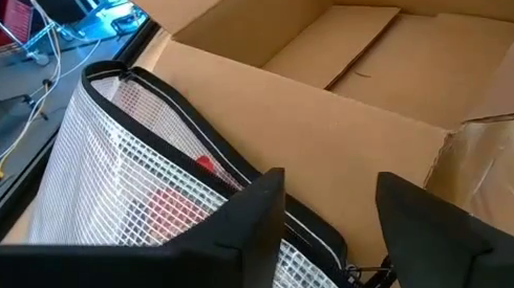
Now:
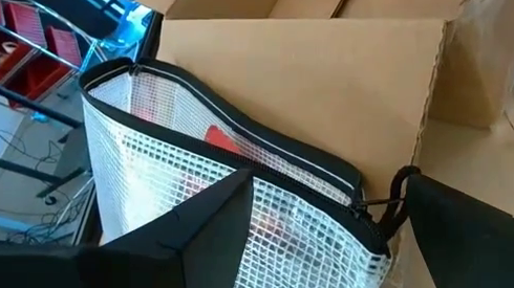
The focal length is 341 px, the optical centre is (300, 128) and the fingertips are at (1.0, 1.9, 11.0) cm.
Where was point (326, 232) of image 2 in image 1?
out of view
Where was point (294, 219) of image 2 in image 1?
[286, 270]
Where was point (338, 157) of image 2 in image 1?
[323, 219]
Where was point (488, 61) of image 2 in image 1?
[465, 171]
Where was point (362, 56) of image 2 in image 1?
[367, 136]
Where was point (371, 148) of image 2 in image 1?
[359, 220]
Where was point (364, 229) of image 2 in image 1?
out of view
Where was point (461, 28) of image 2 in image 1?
[456, 142]
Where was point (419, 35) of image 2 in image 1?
[423, 136]
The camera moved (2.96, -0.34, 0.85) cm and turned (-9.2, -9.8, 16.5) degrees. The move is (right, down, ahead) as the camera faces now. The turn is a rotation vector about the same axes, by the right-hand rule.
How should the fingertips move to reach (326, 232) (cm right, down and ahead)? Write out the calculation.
Match in image 1: out of view, so can't triangulate
Depth: about 10.7 cm
Right of the camera = (x - centre x) * depth / focal length = (326 - 300) * 10.7 / 341 = 0.8 cm
Down from the camera = (y - centre y) * depth / focal length = (232 - 128) * 10.7 / 341 = 3.3 cm
From the fingertips = (right, down, depth) - fingertips = (0.8, 3.3, 10.7) - (1.0, 1.9, 11.0) = (-0.2, 1.4, -0.3) cm
If I closed now, would that point be between the fingertips? maybe
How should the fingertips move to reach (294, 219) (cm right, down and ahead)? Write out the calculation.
Match in image 1: (286, 270)
Lens distortion: small
Without the rotation = (286, 270) rotated by (9.2, 9.8, -16.5) degrees = (375, 202)
Shift in x = 375 - 294 = 81 px
Pixels from centre = 375 - 300 = 75 px
Depth = (focal length * move right - pixels from centre * move ahead) / shift = (341 * 2.96 - 75 * 0.85) / 81 = (1009.36 - 63.75) / 81 = 945.61 / 81 = 11.7 cm
Right of the camera = (x - centre x) * depth / focal length = (294 - 300) * 11.7 / 341 = -0.2 cm
Down from the camera = (y - centre y) * depth / focal length = (219 - 128) * 11.7 / 341 = 3.1 cm
From the fingertips = (right, down, depth) - fingertips = (-0.2, 3.1, 11.7) - (1.0, 1.9, 11.0) = (-1.2, 1.2, 0.7) cm
If I closed now, would that point be between the fingertips? maybe
